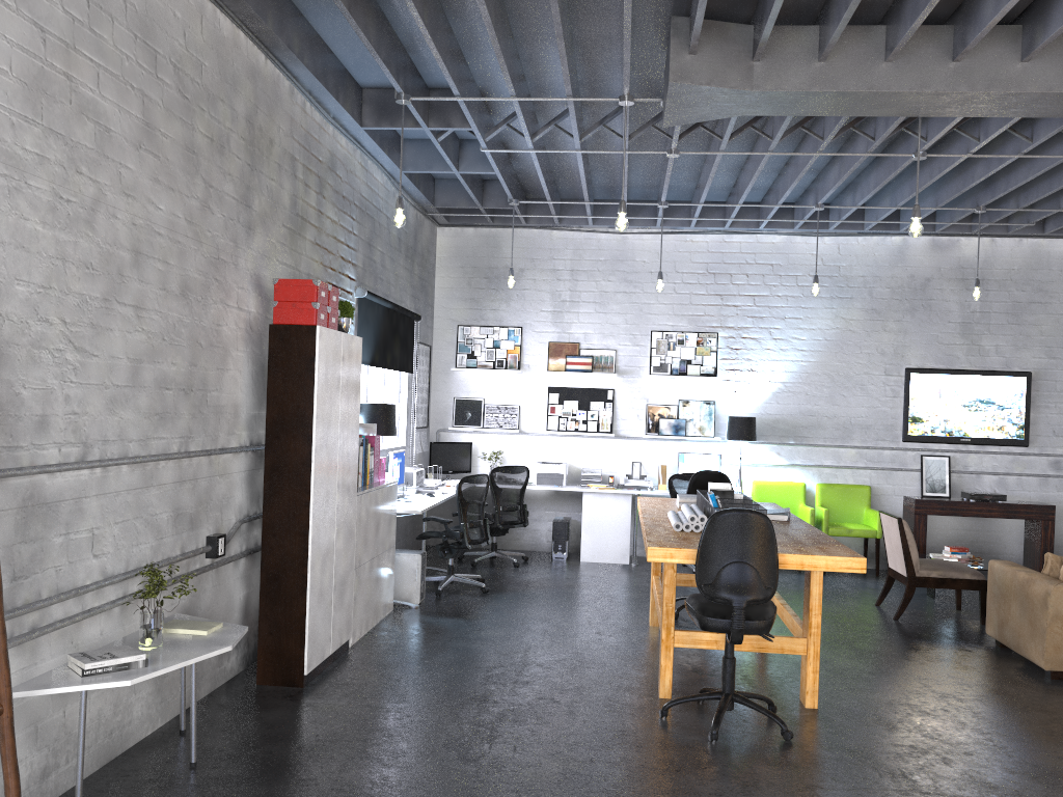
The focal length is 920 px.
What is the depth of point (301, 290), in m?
5.232
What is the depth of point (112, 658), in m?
3.656
